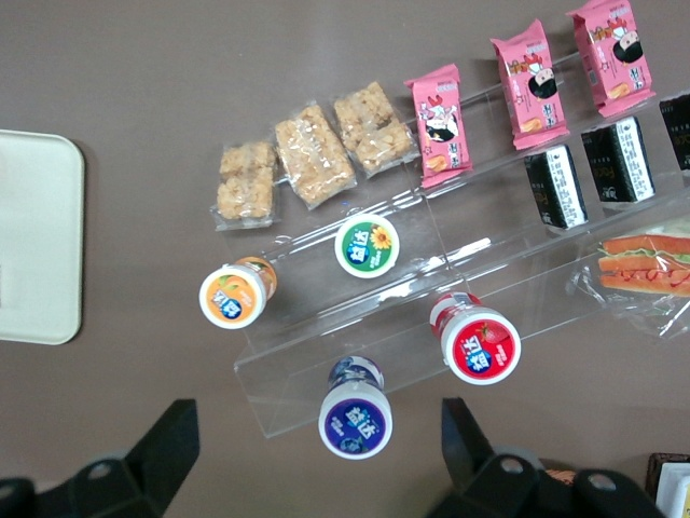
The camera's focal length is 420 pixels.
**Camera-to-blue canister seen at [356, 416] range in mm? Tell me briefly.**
Close to 304 millimetres.

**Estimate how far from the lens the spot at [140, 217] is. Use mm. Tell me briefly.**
Its depth is about 524 millimetres.

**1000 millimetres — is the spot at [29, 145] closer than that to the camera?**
yes

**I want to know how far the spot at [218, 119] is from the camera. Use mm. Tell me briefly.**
Looks like 509 millimetres.

